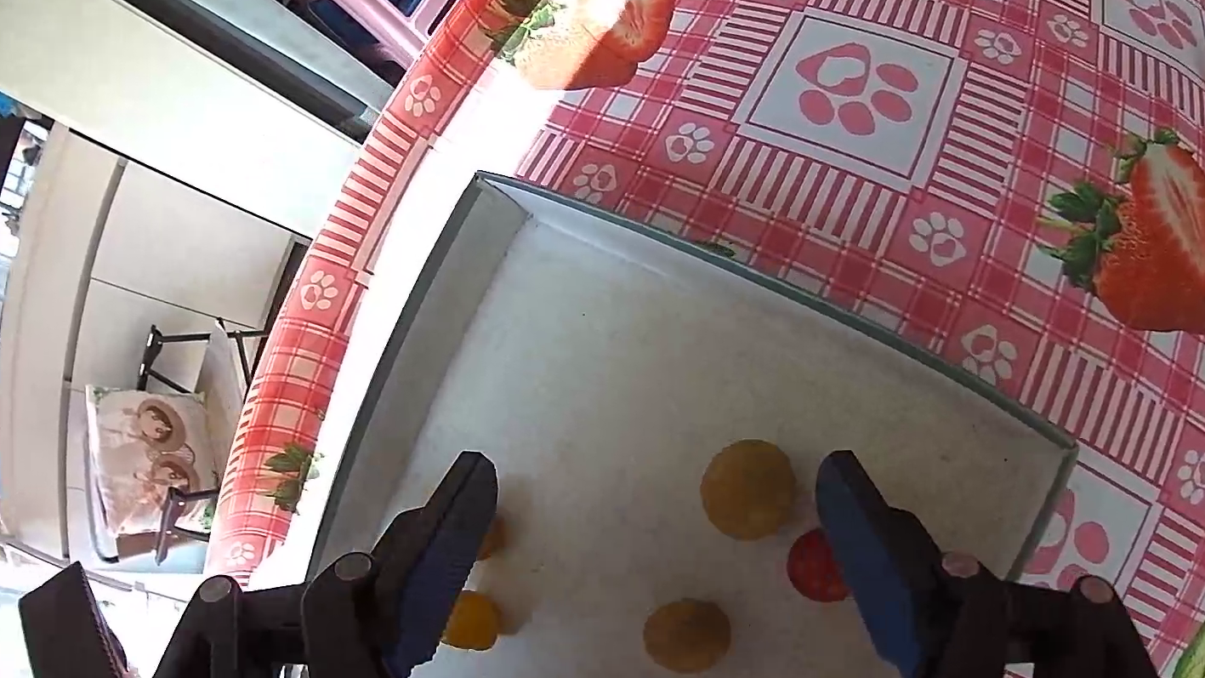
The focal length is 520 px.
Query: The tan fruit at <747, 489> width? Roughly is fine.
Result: 27mm
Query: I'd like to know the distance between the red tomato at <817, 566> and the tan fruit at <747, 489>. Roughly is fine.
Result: 29mm
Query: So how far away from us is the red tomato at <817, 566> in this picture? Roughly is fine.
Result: 125mm
